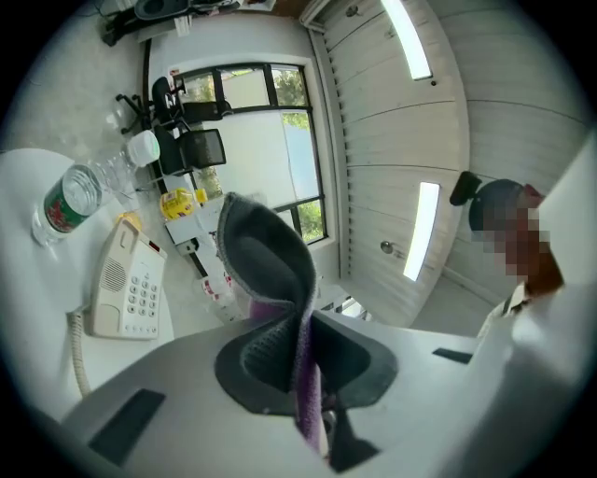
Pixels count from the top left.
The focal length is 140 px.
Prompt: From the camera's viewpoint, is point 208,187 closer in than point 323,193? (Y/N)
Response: Y.

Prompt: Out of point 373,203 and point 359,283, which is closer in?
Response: Point 373,203.

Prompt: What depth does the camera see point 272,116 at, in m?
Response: 1.9 meters.

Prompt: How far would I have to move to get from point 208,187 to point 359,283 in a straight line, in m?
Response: 3.8 meters.

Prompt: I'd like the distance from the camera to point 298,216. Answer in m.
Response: 2.8 meters.

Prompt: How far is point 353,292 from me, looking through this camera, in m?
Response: 3.3 meters.

